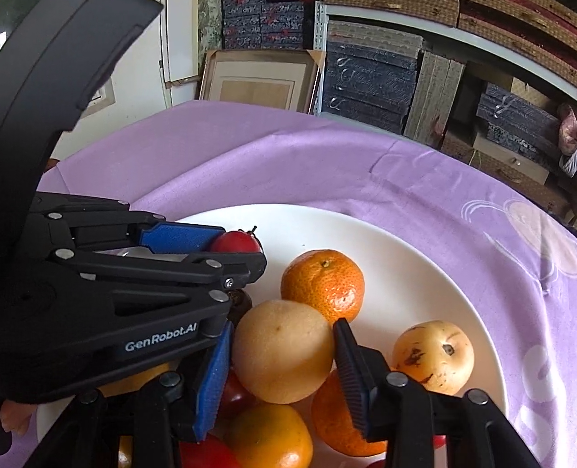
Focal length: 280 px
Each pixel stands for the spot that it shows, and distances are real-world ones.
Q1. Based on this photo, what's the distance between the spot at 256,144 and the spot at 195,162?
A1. Roughly 3.2 inches.

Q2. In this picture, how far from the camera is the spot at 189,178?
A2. Roughly 11.3 inches.

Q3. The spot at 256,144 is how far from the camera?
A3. Roughly 13.8 inches.

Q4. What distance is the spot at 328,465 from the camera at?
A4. Roughly 3.9 inches.

